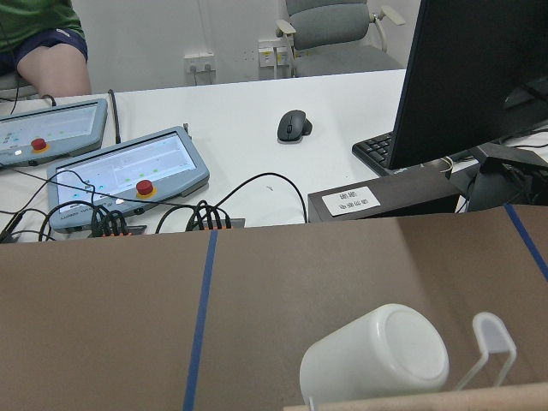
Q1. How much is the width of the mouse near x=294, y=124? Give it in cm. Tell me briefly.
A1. My estimate is 7.8 cm.

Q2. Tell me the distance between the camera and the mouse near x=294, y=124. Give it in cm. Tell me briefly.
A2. It's roughly 87.9 cm from the lens.

